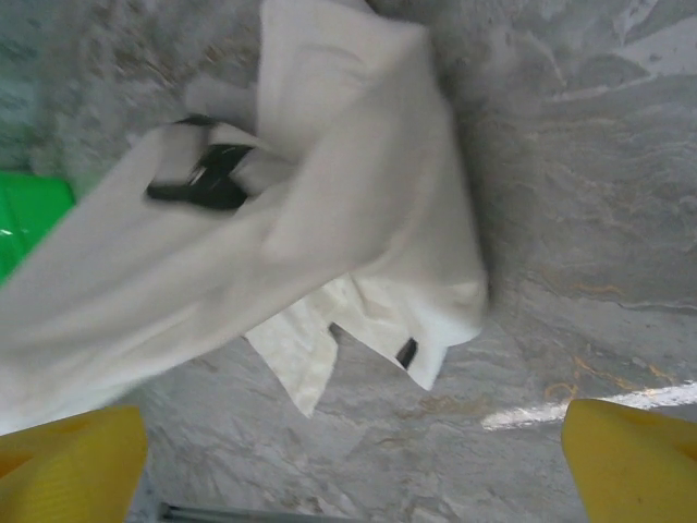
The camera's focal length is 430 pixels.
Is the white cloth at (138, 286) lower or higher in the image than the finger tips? In the image, the white cloth at (138, 286) appears higher than the finger tips.
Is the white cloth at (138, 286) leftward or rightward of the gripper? Left, I think.
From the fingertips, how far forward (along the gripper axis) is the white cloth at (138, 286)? About 127 mm along the axis.
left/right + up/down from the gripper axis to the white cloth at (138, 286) Move the gripper 112 mm left and 34 mm down.
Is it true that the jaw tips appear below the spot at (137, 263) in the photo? Yes.
